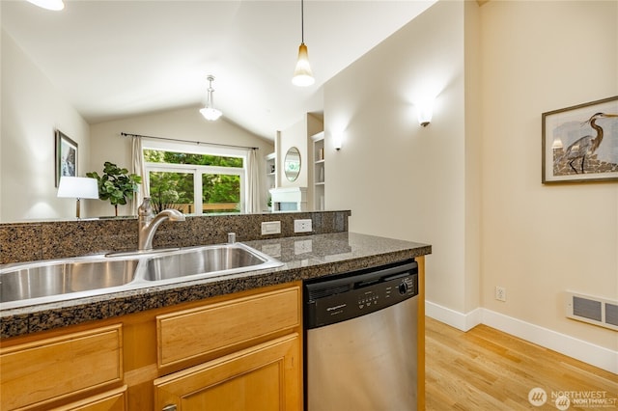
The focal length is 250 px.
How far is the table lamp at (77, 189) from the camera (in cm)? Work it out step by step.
Opposite edges: (58, 187), (98, 189)
Real size ≈ 39.0 cm
Size in pixels = √((98 - 58)² + (189 - 187)²) = 40 px
Depth = focal length · real size / size in pixels = 250 · 39.0 / 40 = 243.8 cm
